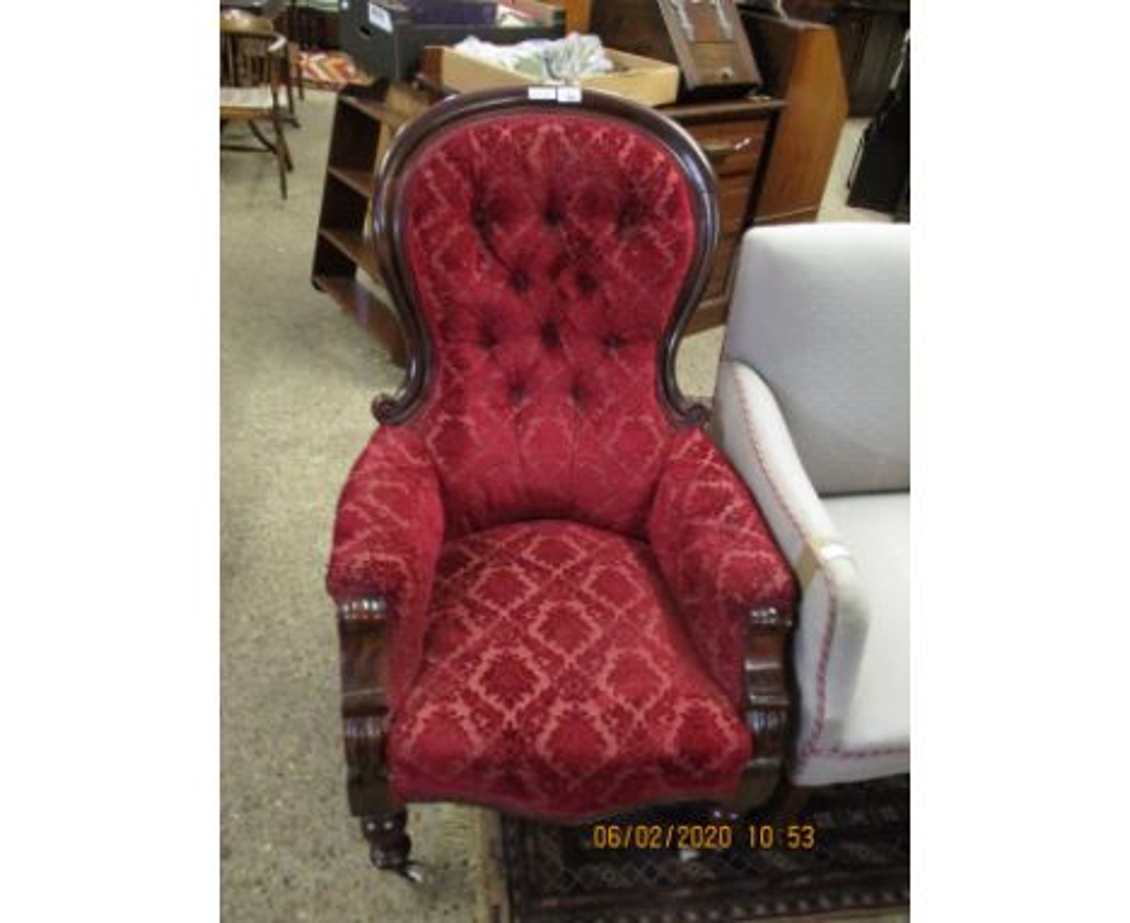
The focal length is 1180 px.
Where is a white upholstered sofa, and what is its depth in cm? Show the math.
Pixel: (829, 472)
Opposite edges: (810, 225), (858, 776)
Size in pixels = √((858 - 810)² + (776 - 225)²) = 553 px
True size ≈ 90.9 cm
Depth = focal length × true size / size in pixels = 1180 × 90.9 / 553 = 194.0 cm
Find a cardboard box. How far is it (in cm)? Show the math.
Pixel: (621, 80)
Opposite edges: (440, 71), (677, 80)
Size in pixels = √((677 - 440)² + (80 - 71)²) = 237 px
True size ≈ 55.1 cm
Depth = focal length × true size / size in pixels = 1180 × 55.1 / 237 = 274.3 cm
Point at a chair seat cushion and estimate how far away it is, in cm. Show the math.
Pixel: (558, 680)
Opposite edges: (428, 636), (747, 747)
Size in pixels = √((747 - 428)² + (747 - 636)²) = 338 px
True size ≈ 46.7 cm
Depth = focal length × true size / size in pixels = 1180 × 46.7 / 338 = 163.0 cm
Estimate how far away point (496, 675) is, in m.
1.63
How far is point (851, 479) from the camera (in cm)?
208.0
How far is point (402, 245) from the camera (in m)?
1.80
